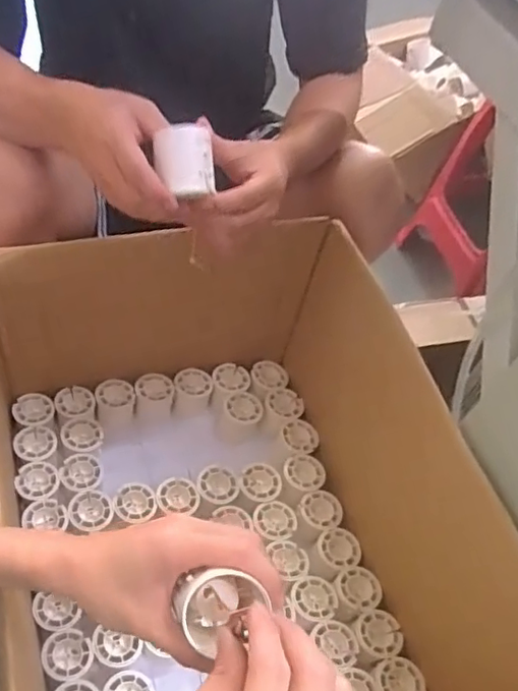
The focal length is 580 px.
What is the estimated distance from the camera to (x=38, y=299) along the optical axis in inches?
26.59

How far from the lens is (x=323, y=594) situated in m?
0.652

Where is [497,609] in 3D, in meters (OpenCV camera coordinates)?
(0.276, 0.316, 0.673)

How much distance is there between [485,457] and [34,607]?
1.623 ft

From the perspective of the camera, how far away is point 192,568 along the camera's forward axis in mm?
315

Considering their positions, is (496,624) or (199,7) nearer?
(496,624)

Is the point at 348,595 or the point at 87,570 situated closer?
the point at 87,570

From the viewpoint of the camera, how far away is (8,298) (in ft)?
2.166

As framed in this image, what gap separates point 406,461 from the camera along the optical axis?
2.554ft

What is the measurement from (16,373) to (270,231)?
1.191 feet

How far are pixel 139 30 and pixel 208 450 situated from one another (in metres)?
0.577

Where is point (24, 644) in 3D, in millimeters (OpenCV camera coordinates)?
(-235, 302, 504)

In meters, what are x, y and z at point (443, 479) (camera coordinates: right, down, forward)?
(0.228, 0.181, 0.756)

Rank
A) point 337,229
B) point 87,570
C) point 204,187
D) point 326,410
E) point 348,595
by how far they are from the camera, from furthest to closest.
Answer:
point 326,410
point 337,229
point 348,595
point 204,187
point 87,570

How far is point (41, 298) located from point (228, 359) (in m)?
0.287

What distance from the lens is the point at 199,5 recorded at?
2.909 feet

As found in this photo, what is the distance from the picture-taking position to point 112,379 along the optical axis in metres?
0.801

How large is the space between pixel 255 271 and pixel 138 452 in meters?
0.288

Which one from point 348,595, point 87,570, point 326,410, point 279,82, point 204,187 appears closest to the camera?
point 87,570

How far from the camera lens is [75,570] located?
0.315m

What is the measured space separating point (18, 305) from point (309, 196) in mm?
392

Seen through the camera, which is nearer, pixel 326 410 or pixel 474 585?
pixel 474 585

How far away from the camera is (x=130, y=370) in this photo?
0.803 meters
